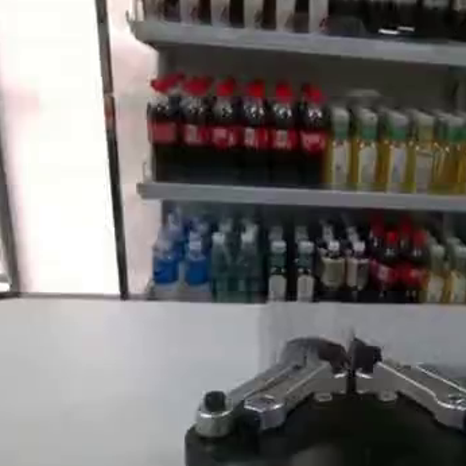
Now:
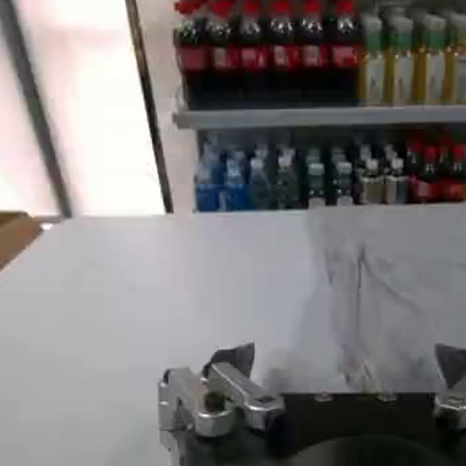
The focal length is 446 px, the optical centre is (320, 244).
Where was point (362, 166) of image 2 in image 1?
[324, 246]
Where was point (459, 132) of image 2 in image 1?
[420, 217]
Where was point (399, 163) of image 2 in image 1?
[360, 246]
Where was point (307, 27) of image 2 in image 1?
[278, 113]
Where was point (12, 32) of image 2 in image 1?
out of view
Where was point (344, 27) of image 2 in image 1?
[313, 116]
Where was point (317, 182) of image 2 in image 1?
[279, 260]
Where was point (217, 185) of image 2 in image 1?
[177, 256]
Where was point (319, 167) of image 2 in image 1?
[282, 245]
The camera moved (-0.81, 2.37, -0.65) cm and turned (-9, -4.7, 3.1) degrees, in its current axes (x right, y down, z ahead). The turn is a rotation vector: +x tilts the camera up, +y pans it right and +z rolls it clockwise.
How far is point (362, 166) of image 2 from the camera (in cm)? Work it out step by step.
Match in image 1: (324, 246)
Lens distortion: small
Without the rotation = (324, 246) rotated by (9, 4.7, -3.1) degrees = (359, 174)
Shift in y = 174 - 166 = 8 px, too small to triangulate
Depth by eye: about 120.8 cm
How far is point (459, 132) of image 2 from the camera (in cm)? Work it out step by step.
Match in image 1: (420, 217)
Lens distortion: small
Without the rotation = (420, 217) rotated by (9, 4.7, -3.1) degrees = (459, 137)
Shift in y = 137 - 132 = 5 px, too small to triangulate
Depth by eye: about 131.7 cm
